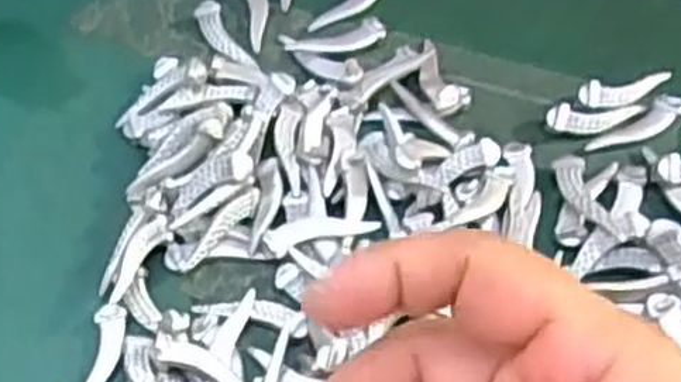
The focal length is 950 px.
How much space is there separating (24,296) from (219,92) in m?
0.102

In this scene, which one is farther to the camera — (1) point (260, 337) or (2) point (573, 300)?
(1) point (260, 337)

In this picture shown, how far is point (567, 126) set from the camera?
34.8 cm

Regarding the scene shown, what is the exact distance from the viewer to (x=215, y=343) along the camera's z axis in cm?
29.7

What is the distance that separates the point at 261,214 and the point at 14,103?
0.110 m

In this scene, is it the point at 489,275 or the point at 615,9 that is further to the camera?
the point at 615,9

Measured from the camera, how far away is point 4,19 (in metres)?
0.381

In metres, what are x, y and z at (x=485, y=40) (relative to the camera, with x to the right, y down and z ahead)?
(0.056, -0.058, 0.376)

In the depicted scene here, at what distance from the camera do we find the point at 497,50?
375 millimetres

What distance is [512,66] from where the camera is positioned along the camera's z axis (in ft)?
1.215

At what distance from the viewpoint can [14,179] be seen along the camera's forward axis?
33.7 cm

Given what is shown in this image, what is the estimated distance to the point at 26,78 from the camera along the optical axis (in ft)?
1.190

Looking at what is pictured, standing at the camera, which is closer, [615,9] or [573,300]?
[573,300]

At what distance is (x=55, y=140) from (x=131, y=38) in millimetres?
56

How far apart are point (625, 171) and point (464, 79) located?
0.068 m

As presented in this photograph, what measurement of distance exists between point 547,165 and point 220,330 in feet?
0.424

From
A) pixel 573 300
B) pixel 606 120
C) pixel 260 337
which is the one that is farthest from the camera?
pixel 606 120

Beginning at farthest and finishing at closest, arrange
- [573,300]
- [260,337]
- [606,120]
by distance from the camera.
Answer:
[606,120], [260,337], [573,300]

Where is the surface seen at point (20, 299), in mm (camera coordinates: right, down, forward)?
(-108, 37, 313)

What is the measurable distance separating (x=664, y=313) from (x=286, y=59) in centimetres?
16.3

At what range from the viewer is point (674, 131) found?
13.84 inches

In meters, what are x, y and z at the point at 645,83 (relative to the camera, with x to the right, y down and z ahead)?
(0.111, -0.039, 0.362)

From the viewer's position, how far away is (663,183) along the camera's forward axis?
0.338 metres
